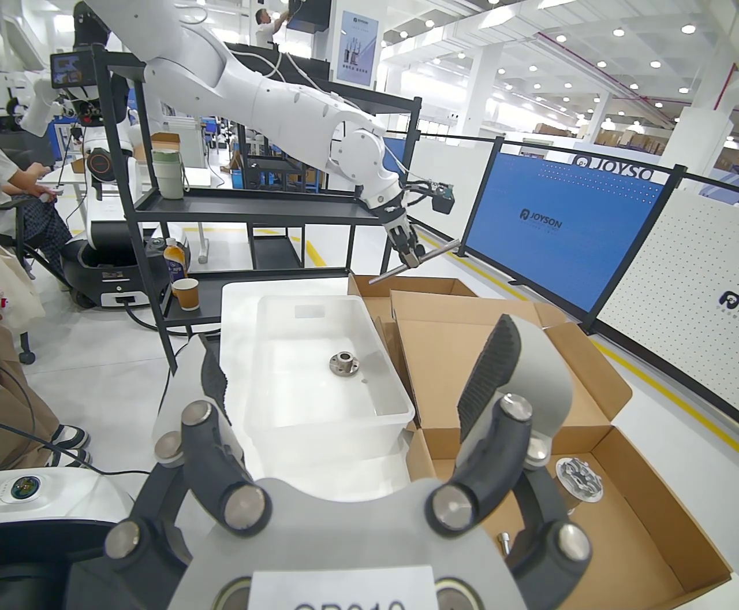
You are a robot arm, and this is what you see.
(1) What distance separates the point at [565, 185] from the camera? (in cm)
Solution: about 193.9 centimetres
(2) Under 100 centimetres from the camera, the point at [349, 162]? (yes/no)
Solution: yes
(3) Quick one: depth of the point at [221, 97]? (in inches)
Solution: about 15.7 inches
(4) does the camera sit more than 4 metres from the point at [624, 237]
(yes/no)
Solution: no
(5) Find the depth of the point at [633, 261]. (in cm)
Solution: about 164.2 centimetres
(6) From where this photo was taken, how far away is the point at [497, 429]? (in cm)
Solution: about 6.8 centimetres
